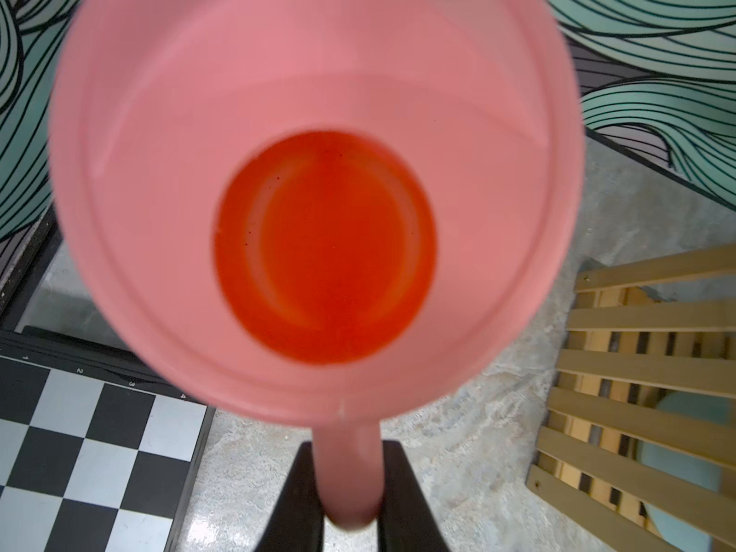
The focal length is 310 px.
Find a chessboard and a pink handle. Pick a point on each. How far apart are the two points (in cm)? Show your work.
Chessboard: at (68, 457), depth ~ 20.6 cm
Pink handle: at (347, 447), depth ~ 6.2 cm
Offset across the image ~ 20.4 cm
Depth offset = 20.6 - 6.2 = 14.4 cm
Distance = sqrt(offset across the image**2 + depth offset**2) = sqrt(20.4**2 + 14.4**2) = 25.0 cm
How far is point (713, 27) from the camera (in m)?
0.27
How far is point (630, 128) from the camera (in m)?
0.36
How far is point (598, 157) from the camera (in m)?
0.35
